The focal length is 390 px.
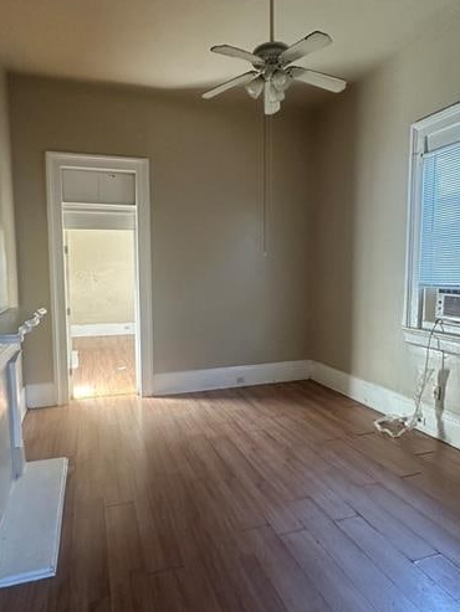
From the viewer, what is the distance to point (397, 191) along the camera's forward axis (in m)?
3.42

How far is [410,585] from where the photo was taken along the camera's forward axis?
1739mm

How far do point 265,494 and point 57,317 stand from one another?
8.25ft

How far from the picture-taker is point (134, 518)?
6.90 feet

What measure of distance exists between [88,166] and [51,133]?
0.43 m

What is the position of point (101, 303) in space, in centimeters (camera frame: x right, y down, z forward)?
(-259, -6, 760)

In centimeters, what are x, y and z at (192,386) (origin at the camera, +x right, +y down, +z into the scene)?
(-43, 87, 422)

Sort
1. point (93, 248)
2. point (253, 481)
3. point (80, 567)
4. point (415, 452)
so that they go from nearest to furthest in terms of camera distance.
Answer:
point (80, 567) → point (253, 481) → point (415, 452) → point (93, 248)

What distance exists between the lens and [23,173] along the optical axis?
3.46 m

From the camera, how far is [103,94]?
11.9 ft

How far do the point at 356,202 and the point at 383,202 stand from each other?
368 mm

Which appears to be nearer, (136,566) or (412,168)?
(136,566)

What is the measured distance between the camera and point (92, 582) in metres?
1.66

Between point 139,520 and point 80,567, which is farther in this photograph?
point 139,520

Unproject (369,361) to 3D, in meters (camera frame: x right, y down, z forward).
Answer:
(1.32, 0.53, 3.83)

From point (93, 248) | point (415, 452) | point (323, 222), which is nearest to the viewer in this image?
point (415, 452)

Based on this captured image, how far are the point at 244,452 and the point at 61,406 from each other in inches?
75.8

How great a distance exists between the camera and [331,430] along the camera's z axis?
10.8 feet

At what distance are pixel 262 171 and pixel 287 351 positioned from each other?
2.07 metres

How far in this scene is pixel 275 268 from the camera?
14.7 ft

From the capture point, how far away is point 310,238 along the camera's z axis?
4576mm

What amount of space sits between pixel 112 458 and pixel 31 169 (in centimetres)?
268

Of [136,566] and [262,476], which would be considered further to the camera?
[262,476]
